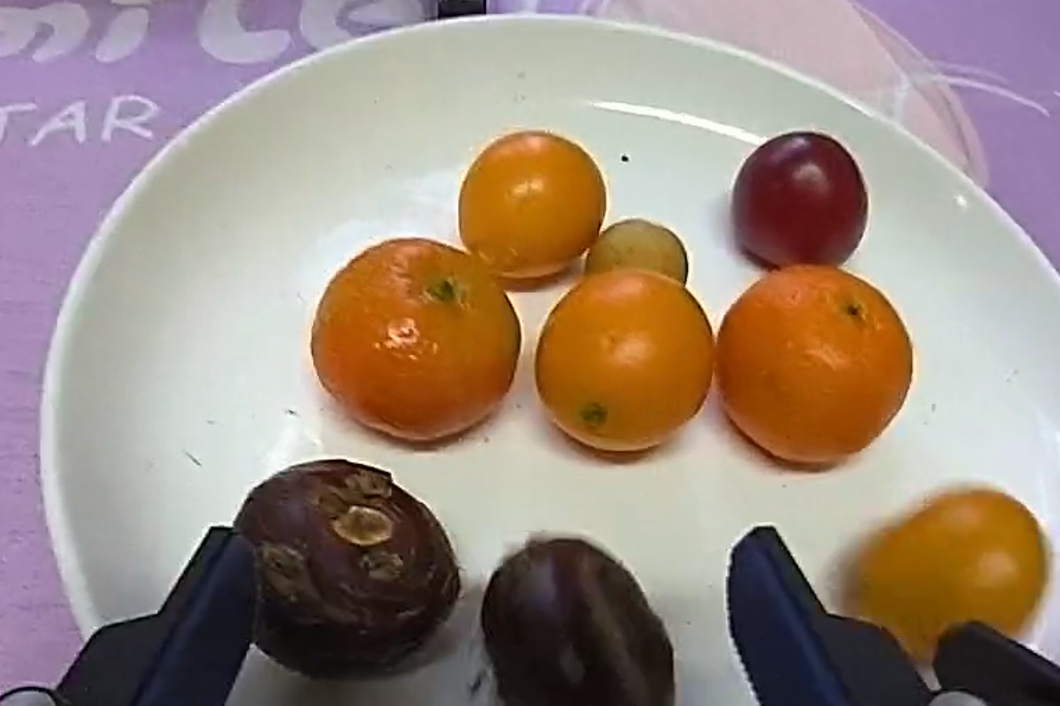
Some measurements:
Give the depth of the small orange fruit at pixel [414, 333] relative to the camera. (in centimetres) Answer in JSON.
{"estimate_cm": 16.7}
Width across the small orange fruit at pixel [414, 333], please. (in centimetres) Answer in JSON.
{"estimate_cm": 4.2}
